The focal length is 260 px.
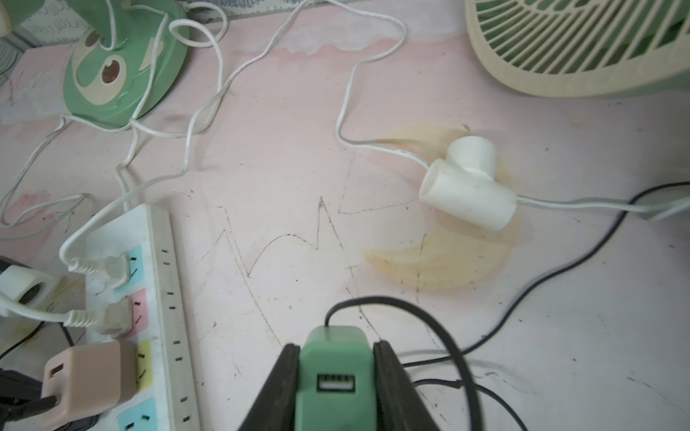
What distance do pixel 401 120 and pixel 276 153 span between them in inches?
5.52

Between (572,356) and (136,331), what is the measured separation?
33.9cm

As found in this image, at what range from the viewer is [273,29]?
359 mm

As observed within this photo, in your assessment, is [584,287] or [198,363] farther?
[198,363]

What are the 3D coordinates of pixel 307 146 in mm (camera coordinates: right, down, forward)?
(-42, -71, 282)

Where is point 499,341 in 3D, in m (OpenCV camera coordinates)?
(0.114, 0.087, 0.198)

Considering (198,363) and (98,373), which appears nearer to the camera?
(98,373)

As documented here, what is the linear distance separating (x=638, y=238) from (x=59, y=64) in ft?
2.704

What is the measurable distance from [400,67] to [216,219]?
26.0 centimetres

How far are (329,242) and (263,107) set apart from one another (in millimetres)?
184

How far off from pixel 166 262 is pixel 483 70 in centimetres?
37.0

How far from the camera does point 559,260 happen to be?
20.9 cm

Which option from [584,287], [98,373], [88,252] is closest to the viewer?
[98,373]

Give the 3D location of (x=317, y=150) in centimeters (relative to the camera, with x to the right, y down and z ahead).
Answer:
(-3.1, -6.6, 27.9)

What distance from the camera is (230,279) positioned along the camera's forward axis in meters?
0.249

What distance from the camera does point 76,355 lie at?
0.555ft

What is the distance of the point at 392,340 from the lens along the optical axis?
0.210m

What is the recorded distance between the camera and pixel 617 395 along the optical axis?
17.9 cm

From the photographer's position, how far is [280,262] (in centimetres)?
24.6

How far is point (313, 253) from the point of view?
0.801 ft

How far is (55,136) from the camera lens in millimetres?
371

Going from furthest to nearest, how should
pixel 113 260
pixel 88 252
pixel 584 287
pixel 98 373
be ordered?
pixel 88 252 → pixel 113 260 → pixel 584 287 → pixel 98 373

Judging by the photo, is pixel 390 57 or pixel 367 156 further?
pixel 390 57
